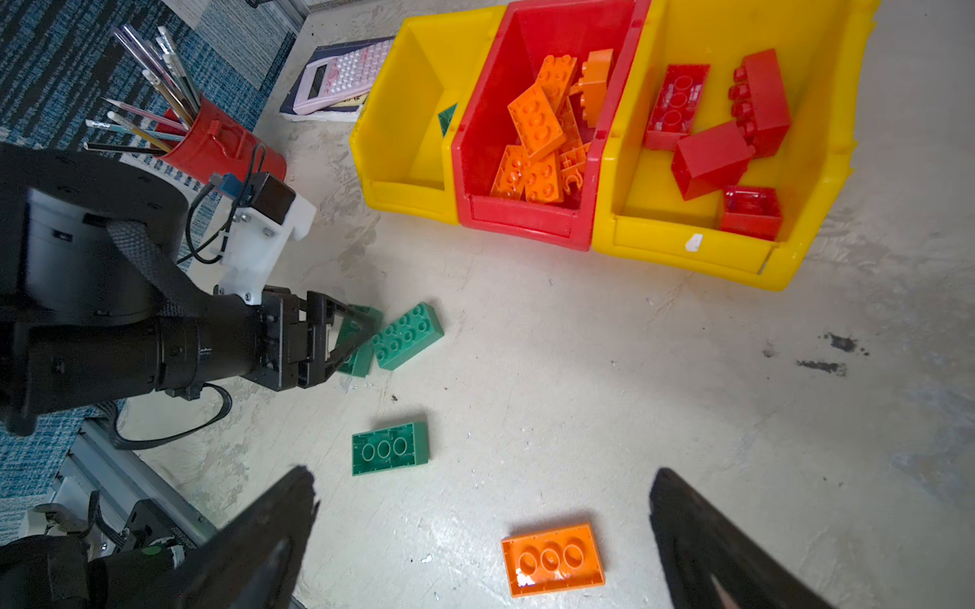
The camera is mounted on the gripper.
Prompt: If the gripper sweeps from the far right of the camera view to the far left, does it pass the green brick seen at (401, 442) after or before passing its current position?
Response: after

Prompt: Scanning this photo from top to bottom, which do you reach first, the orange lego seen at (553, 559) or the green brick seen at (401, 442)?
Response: the green brick

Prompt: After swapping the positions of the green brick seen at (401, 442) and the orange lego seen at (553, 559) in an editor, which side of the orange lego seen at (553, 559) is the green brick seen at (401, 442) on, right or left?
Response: right

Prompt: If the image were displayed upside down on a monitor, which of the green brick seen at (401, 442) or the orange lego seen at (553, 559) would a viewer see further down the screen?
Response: the green brick

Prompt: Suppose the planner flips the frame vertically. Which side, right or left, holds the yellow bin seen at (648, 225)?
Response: right

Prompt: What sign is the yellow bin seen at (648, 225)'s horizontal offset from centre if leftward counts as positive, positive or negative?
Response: negative

